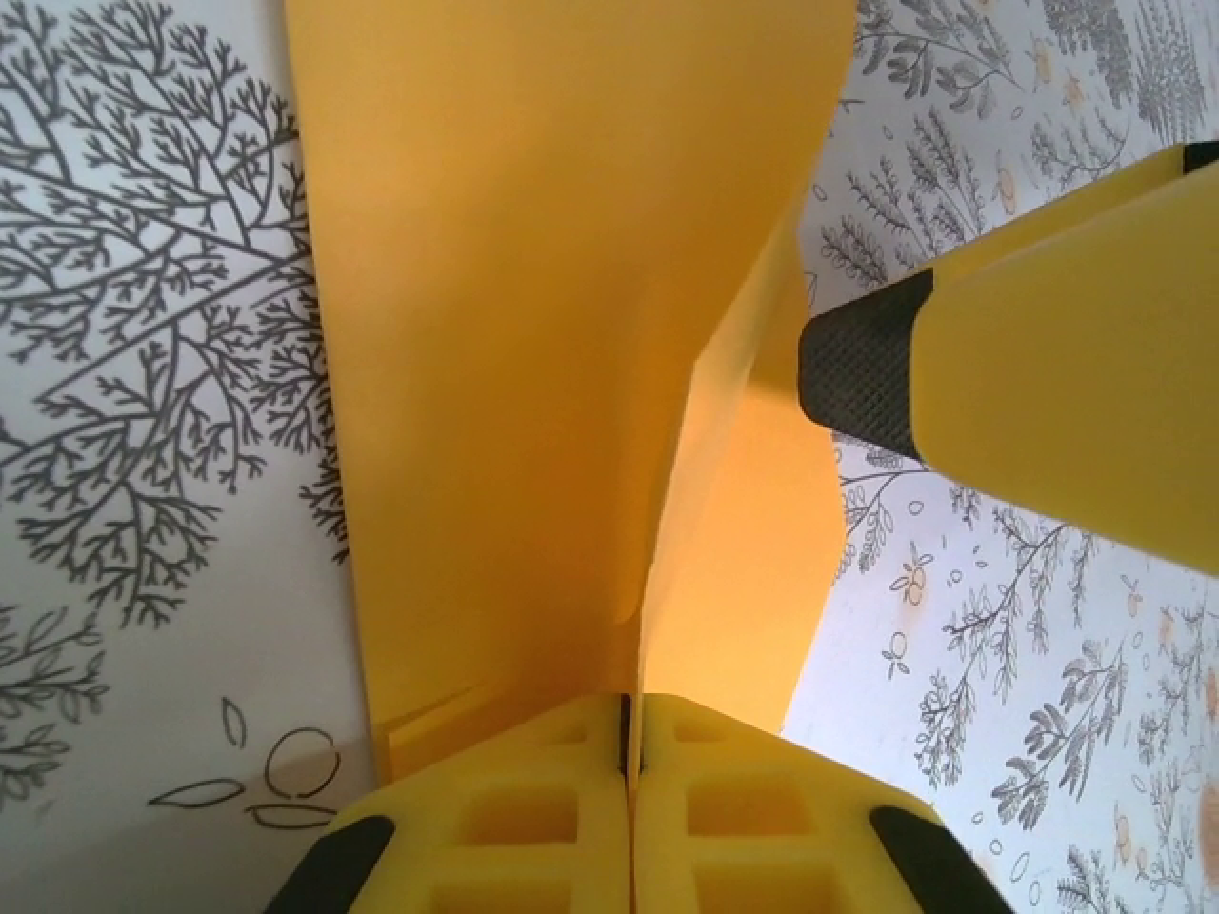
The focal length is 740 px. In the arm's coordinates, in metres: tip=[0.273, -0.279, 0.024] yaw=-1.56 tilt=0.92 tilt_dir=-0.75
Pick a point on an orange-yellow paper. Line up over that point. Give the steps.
Orange-yellow paper: at (557, 185)
Where the gripper would land: (585, 720)
Gap right in the picture ≈ -0.008 m
Gap up in the picture ≈ 0.073 m
Picture right, in the arm's axes = (cos(yaw), sin(yaw)) = (cos(-1.56), sin(-1.56)) = (0.011, -1.000)
Picture up, in the arm's axes = (-sin(yaw), cos(yaw)) = (1.000, 0.011)
Move = gap right * picture right + gap up * picture up = -0.008 * (0.011, -1.000) + 0.073 * (1.000, 0.011) = (0.073, 0.009) m
Target = tip + move = (0.273, -0.279) + (0.073, 0.009) = (0.346, -0.270) m
Distance to move = sqrt(0.073^2 + 0.009^2) = 0.074 m
Lined up before moving (within 0.02 m)? 0.074 >= 0.02, so no
